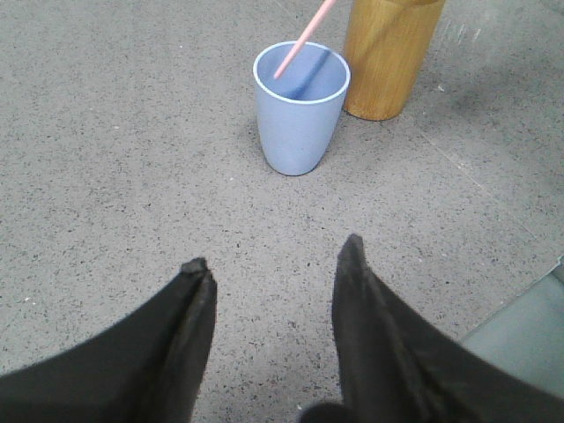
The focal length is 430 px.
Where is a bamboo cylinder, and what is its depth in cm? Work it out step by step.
Position in the image: (390, 31)
Endpoints: (346, 40), (420, 64)
Size in the image = √((420 - 346)² + (64 - 40)²) = 78 px
Real size ≈ 7.7 cm
Distance = focal length × real size / size in the image = 430 × 7.7 / 78 = 42.4 cm
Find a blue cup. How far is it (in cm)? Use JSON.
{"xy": [300, 103], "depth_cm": 32.6}
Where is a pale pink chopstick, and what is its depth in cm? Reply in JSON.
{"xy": [285, 63], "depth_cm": 37.2}
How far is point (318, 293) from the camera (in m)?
0.349
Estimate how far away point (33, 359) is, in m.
0.308
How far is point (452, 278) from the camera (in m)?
0.364
